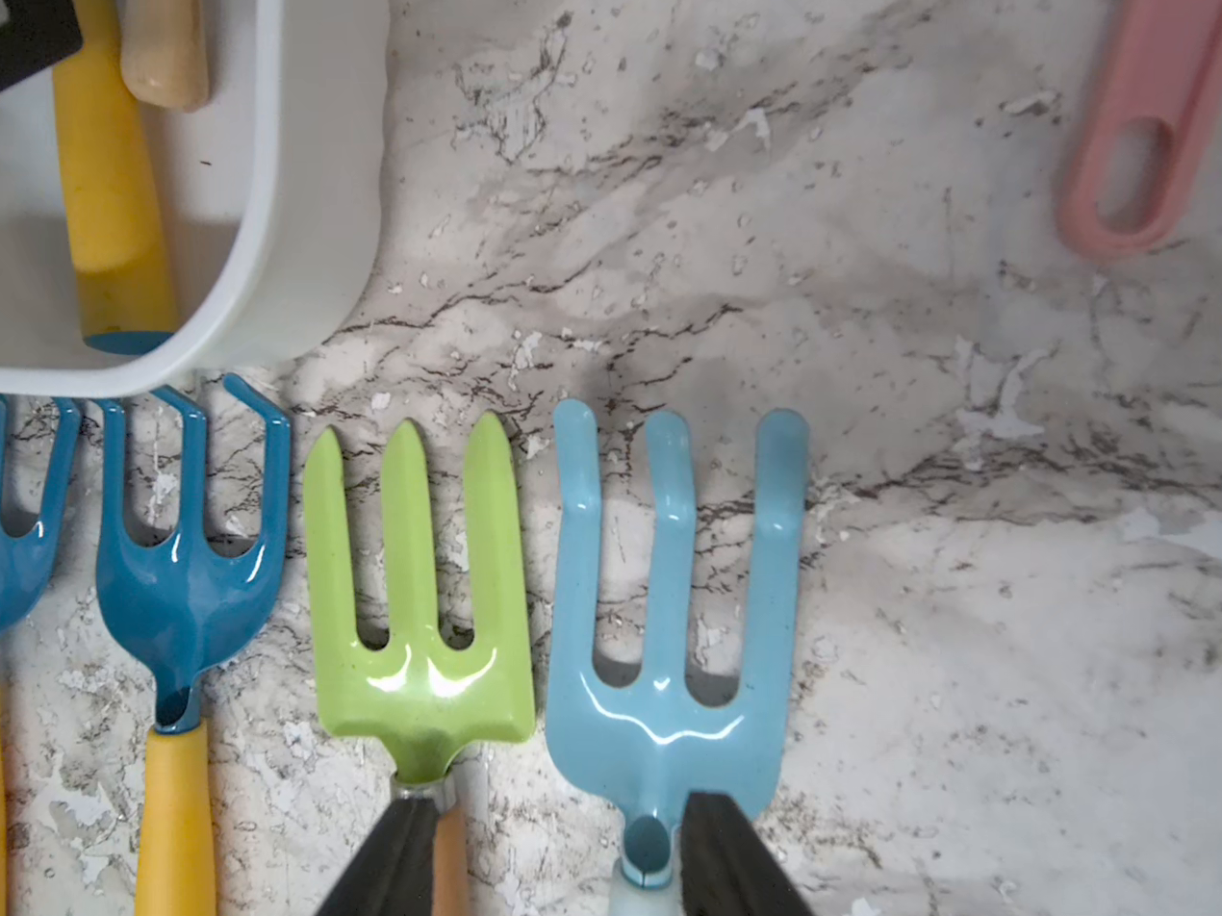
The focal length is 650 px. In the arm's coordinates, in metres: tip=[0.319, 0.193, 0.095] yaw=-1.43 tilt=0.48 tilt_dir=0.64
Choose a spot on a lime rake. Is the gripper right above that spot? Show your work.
Lime rake: pixel (424, 618)
Spot straight below the gripper: (623, 647)
Gap right in the image ≈ -0.058 m
Gap up in the image ≈ 0.006 m
Image right, in the arm's axes = (cos(yaw), sin(yaw)) = (cos(-1.43), sin(-1.43)) = (0.140, -0.990)
Image up, in the arm's axes = (-sin(yaw), cos(yaw)) = (0.990, 0.140)
Move = gap right · image right + gap up · image up = -0.058 · (0.140, -0.990) + 0.006 · (0.990, 0.140) = (-0.002, 0.058) m
Goal = tip + move = (0.319, 0.193) + (-0.002, 0.058) = (0.317, 0.251) m
Length of the move = √((-0.002)² + 0.058²) = 0.058 m
Lined up (within 0.02 m)? 0.058 ≥ 0.02, so no
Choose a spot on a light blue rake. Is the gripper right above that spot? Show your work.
Light blue rake: pixel (674, 661)
Spot straight below the gripper: (623, 647)
Gap right in the image ≈ 0.014 m
Gap up in the image ≈ 0.000 m
Image right, in the arm's axes = (cos(yaw), sin(yaw)) = (cos(-1.43), sin(-1.43)) = (0.140, -0.990)
Image up, in the arm's axes = (-sin(yaw), cos(yaw)) = (0.990, 0.140)
Move = gap right · image right + gap up · image up = 0.014 · (0.140, -0.990) + 0.000 · (0.990, 0.140) = (0.002, -0.014) m
Goal = tip + move = (0.319, 0.193) + (0.002, -0.014) = (0.321, 0.179) m
Length of the move = √(0.002² + (-0.014)²) = 0.014 m
Lined up (within 0.02 m)? 0.014 < 0.02, so yes
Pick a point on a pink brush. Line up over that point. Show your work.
Pink brush: pixel (1156, 98)
Spot straight below the gripper: (623, 647)
Gap right in the image ≈ 0.115 m
Gap up in the image ≈ 0.126 m
Image right, in the arm's axes = (cos(yaw), sin(yaw)) = (cos(-1.43), sin(-1.43)) = (0.140, -0.990)
Image up, in the arm's axes = (-sin(yaw), cos(yaw)) = (0.990, 0.140)
Move = gap right · image right + gap up · image up = 0.115 · (0.140, -0.990) + 0.126 · (0.990, 0.140) = (0.141, -0.096) m
Goal = tip + move = (0.319, 0.193) + (0.141, -0.096) = (0.460, 0.097) m
Length of the move = √(0.141² + (-0.096)²) = 0.171 m
Lined up before moving (within 0.02 m)? 0.171 ≥ 0.02, so no
